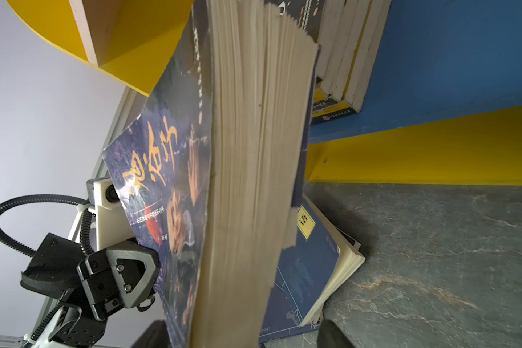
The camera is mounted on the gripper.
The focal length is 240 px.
**Which is the closer of the book located at 316,264 and the yellow label located at 304,222 to the gripper's fingertips?**
the book

**The book located at 316,264 is the destination. Which way should the cover located at 156,157 be pushed: left or right?**
right

**If the yellow label located at 304,222 is your reference, is the cover located at 156,157 up or down in this image?**
up

**To be at the cover located at 156,157, must the book located at 316,264 go farther from the camera or closer to it?**
closer

